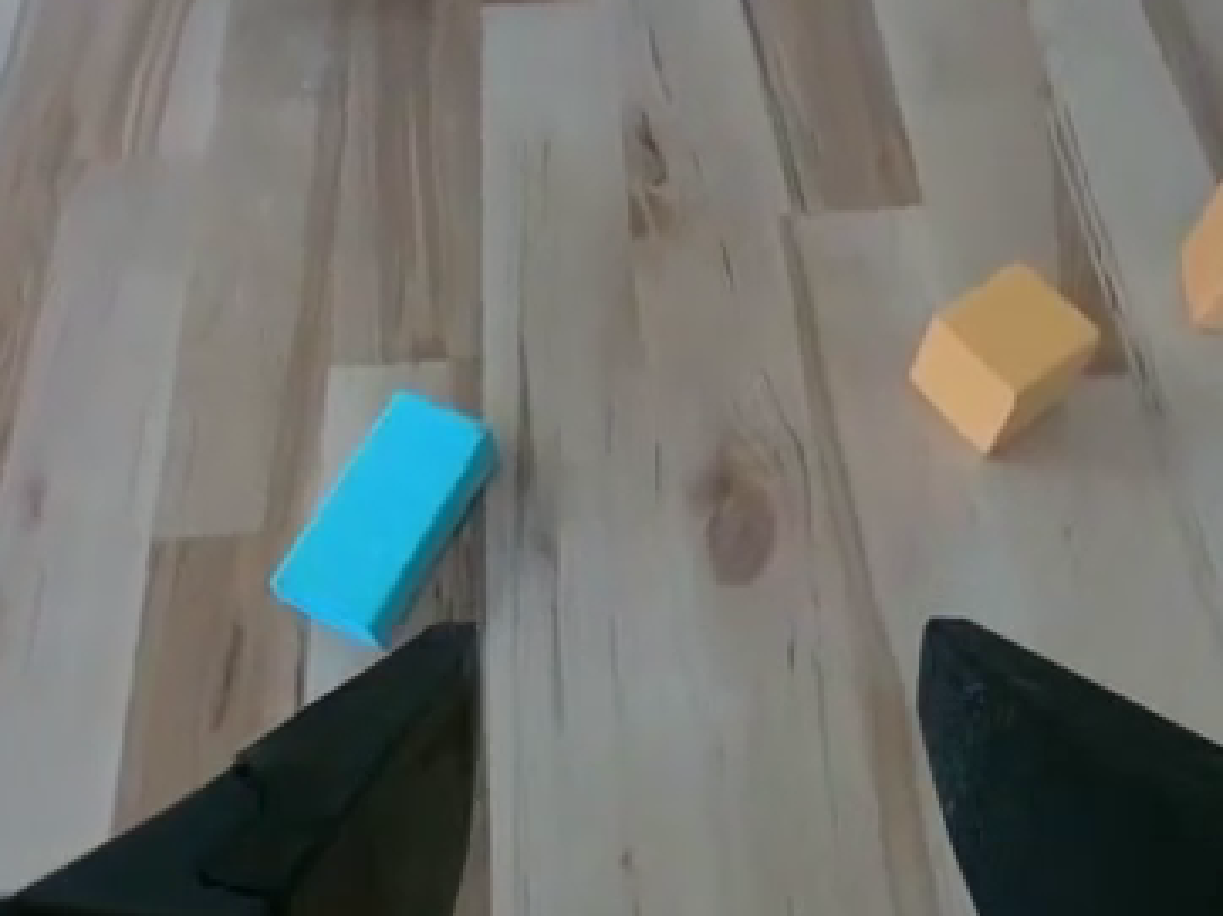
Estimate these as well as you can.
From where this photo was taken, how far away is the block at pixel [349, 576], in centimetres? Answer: 26.1
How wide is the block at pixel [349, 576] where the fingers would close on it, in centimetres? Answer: 3.1
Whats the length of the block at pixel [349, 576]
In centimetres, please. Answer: 6.2
